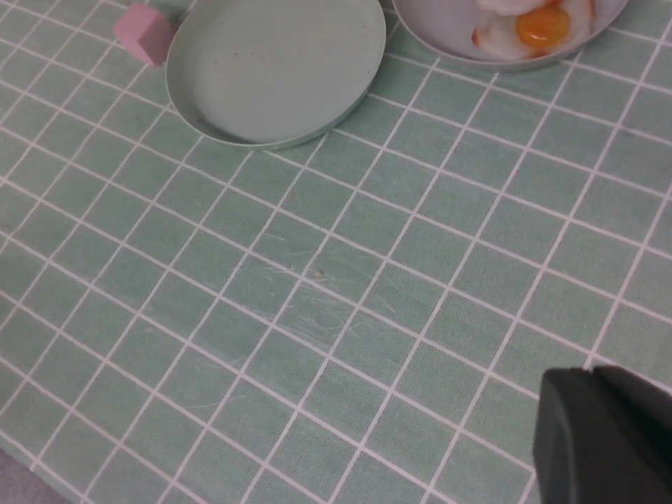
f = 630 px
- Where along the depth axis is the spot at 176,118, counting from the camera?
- about 555 mm
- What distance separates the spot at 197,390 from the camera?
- about 442 mm
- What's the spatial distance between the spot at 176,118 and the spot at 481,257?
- about 293 mm
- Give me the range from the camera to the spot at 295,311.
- about 451 mm
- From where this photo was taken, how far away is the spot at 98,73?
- about 601 mm
